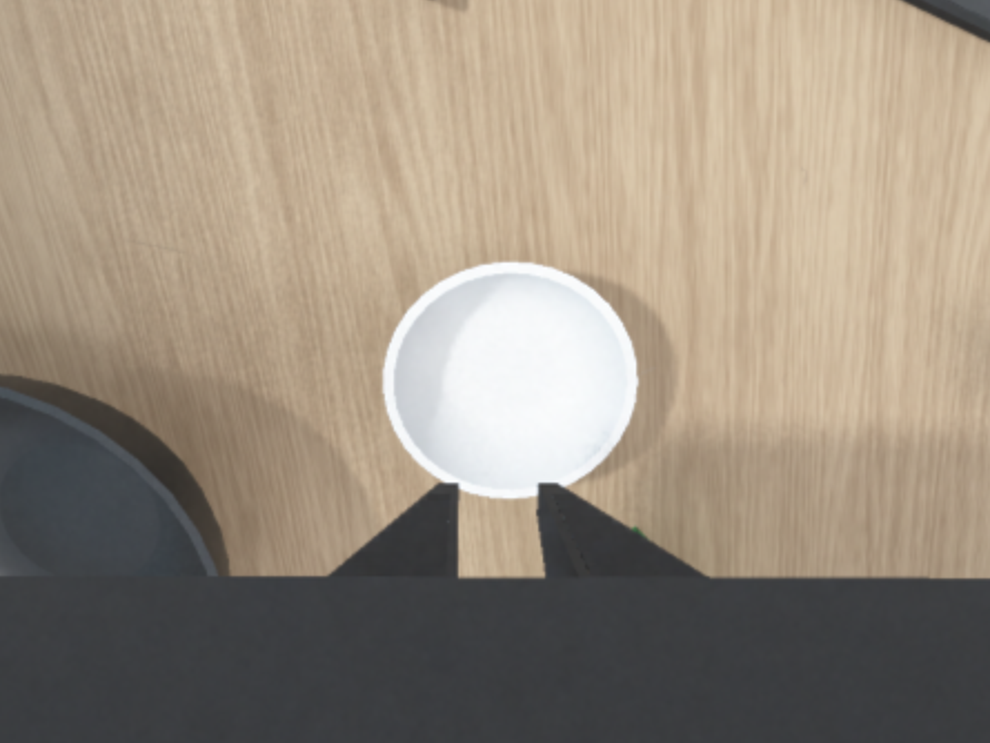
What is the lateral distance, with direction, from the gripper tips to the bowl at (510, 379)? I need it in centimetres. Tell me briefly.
From here, 0.9 cm to the right.

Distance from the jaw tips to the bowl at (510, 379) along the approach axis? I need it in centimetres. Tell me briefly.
The bowl at (510, 379): 7.8 cm.

